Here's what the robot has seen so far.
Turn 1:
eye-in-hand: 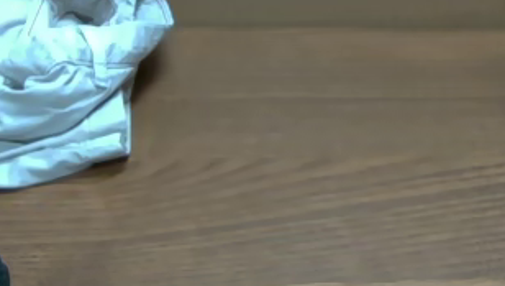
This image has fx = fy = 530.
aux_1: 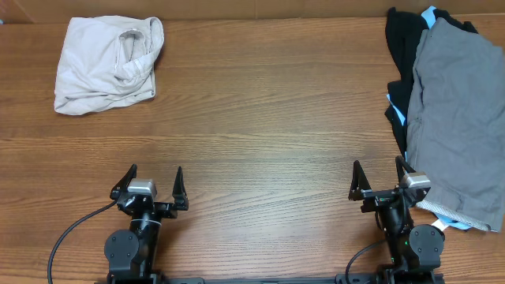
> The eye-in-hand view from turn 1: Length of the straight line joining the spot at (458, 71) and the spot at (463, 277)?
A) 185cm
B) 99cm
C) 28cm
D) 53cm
C
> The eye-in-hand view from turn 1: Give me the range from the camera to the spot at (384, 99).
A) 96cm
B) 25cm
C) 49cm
C
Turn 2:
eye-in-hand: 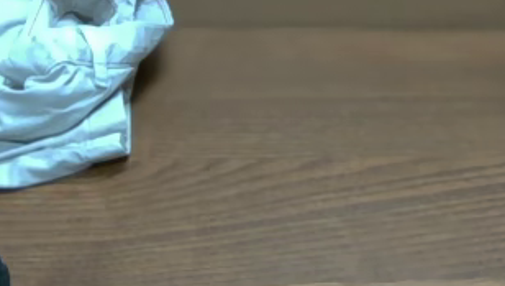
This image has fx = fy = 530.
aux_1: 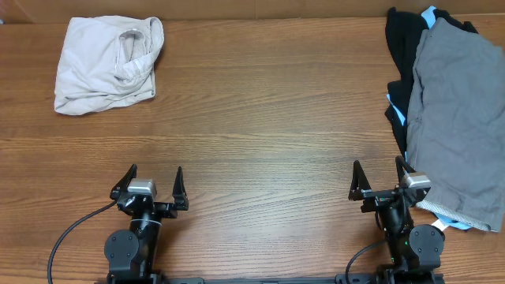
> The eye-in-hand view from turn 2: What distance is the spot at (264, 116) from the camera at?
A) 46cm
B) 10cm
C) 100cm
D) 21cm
A
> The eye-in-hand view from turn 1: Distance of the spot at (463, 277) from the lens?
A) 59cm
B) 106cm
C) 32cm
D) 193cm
C
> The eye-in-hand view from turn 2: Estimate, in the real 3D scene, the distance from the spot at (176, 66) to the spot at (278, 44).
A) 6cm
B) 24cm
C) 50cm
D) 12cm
D
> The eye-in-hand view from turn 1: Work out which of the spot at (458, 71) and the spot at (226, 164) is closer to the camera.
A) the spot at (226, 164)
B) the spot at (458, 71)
A
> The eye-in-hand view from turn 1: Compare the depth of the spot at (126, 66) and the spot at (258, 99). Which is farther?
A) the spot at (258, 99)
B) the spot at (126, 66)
A
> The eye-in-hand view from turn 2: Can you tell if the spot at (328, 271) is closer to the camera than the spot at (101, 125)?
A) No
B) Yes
B
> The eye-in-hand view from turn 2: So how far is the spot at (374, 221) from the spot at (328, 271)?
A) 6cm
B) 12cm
A
